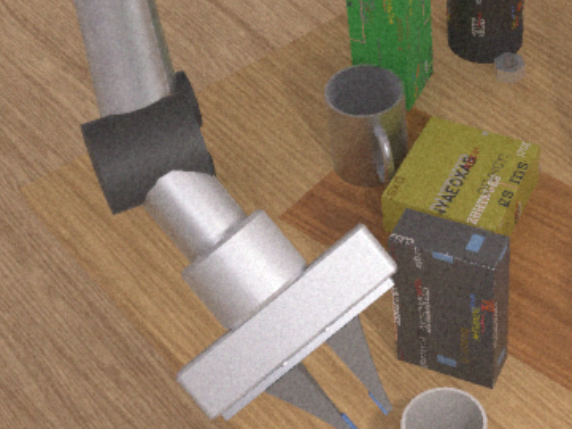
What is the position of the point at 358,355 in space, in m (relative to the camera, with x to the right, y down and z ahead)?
(0.045, 0.088, 0.795)

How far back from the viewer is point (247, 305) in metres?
0.774

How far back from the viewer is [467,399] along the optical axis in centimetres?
104.2

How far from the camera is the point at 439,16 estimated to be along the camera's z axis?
4.918 ft

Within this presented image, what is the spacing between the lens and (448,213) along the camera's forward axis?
3.978 feet

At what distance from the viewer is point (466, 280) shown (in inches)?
40.81

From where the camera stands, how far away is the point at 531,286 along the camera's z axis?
3.956ft

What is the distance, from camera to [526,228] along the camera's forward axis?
4.124 feet

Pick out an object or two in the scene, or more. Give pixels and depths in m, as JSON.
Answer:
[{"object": "box", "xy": [391, 3], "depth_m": 1.290}]

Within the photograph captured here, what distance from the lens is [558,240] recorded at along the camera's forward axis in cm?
124.1
